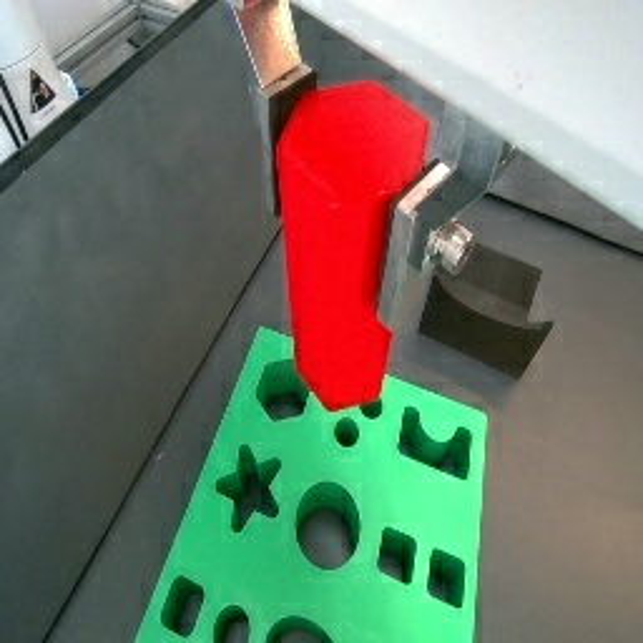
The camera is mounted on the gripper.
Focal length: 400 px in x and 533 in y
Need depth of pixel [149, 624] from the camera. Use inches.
11.1

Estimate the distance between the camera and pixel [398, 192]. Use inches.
4.4

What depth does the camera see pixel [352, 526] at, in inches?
13.5

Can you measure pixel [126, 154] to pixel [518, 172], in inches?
20.3

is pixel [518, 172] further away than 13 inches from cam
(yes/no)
Yes.

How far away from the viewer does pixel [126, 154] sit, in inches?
15.7

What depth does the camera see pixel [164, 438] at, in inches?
15.8

